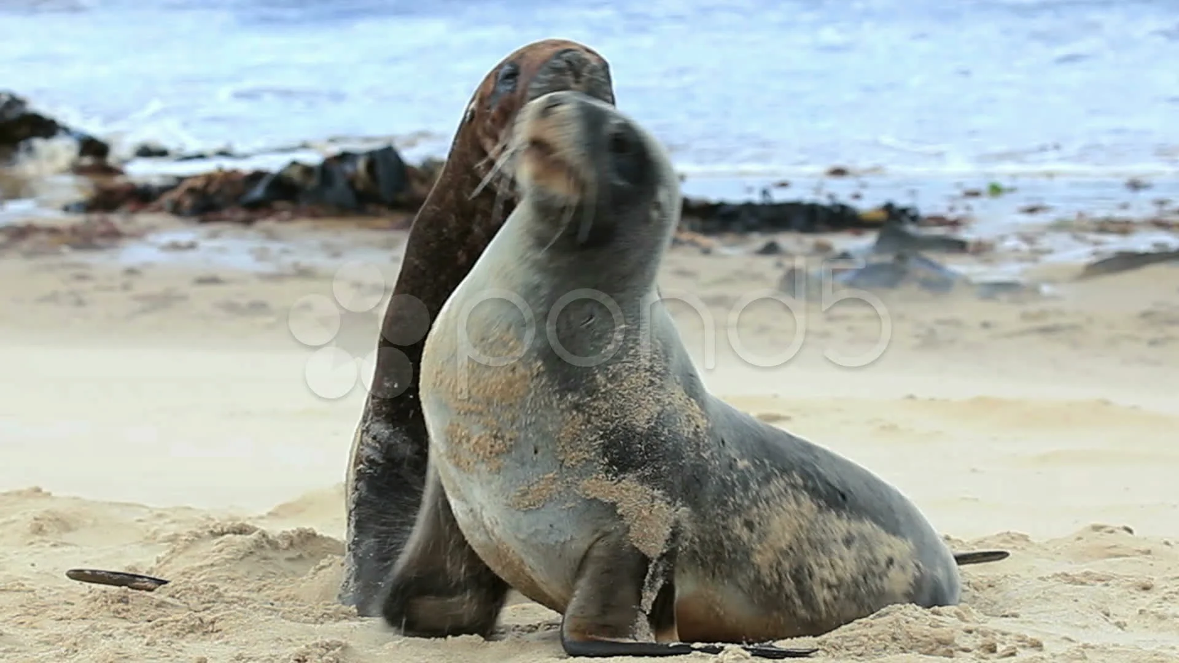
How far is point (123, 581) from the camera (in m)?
6.598
